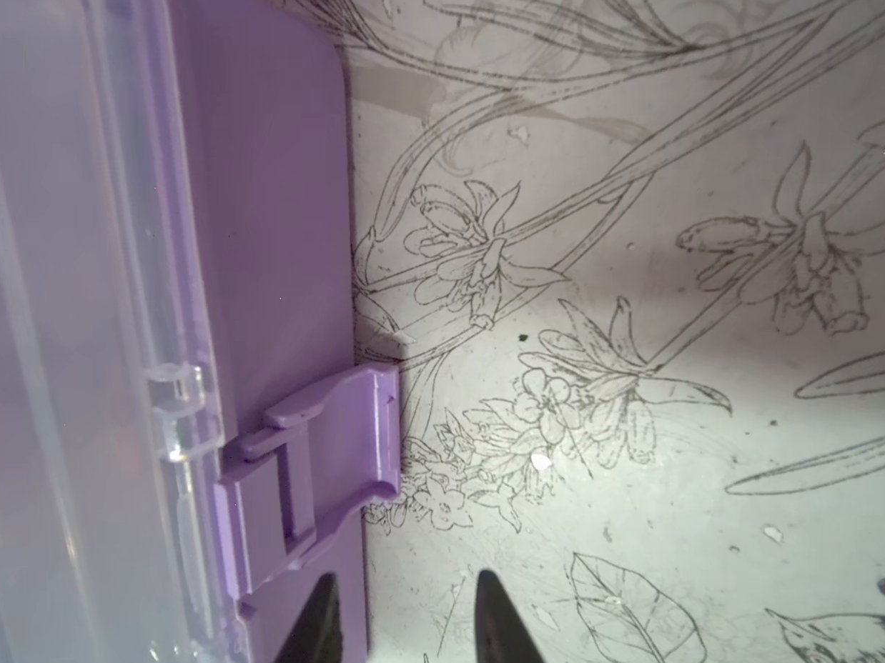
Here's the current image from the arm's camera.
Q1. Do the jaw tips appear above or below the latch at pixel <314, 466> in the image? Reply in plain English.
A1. The jaw tips appear below the latch at pixel <314, 466> in the image.

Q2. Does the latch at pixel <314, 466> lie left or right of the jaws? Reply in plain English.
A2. Left, as far as I can tell.

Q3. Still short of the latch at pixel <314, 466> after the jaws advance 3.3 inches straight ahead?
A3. No

